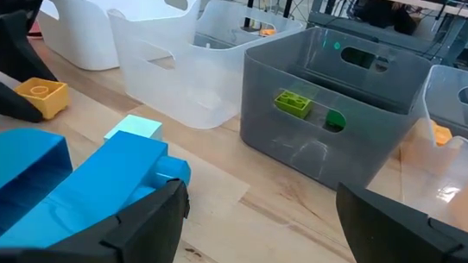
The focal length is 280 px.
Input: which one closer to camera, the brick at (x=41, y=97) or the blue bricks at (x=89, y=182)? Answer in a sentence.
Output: Of the brick at (x=41, y=97) and the blue bricks at (x=89, y=182), the lower depth value goes to the blue bricks.
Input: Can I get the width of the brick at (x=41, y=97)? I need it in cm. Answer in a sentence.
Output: To grasp the brick at (x=41, y=97), the gripper must open about 3.9 centimetres.
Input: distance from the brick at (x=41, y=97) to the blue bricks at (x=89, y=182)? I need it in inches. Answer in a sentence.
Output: The segment joining the brick at (x=41, y=97) and the blue bricks at (x=89, y=182) has a length of 5.4 inches.
